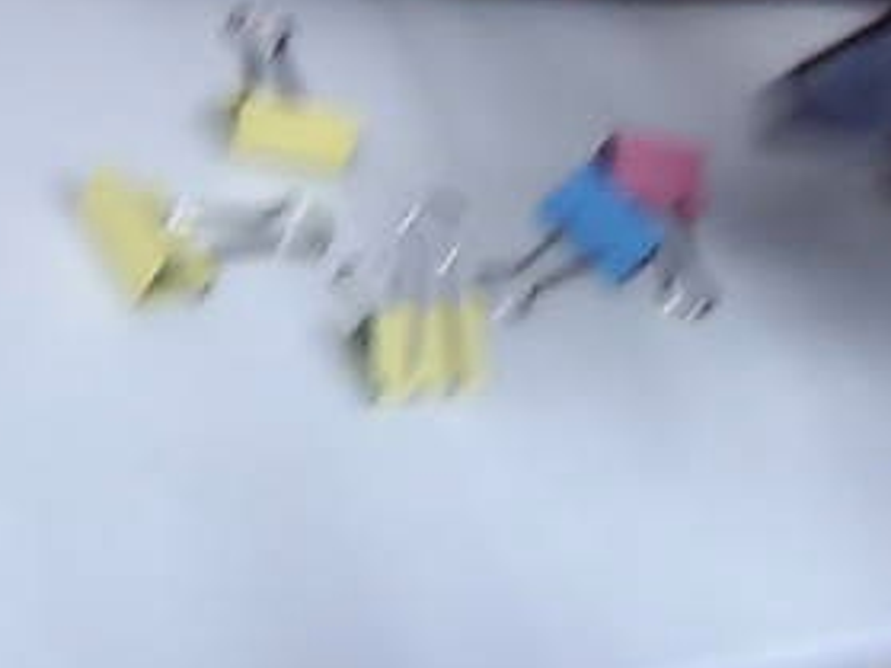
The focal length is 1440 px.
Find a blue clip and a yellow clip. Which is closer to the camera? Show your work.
Blue clip: at (589, 212), depth ≈ 32.2 cm
Yellow clip: at (148, 260), depth ≈ 26.3 cm
Compare the depths: 26.3 < 32.2
Answer: yellow clip
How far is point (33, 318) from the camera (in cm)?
25.4
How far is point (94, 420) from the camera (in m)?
0.246
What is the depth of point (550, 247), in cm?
32.1
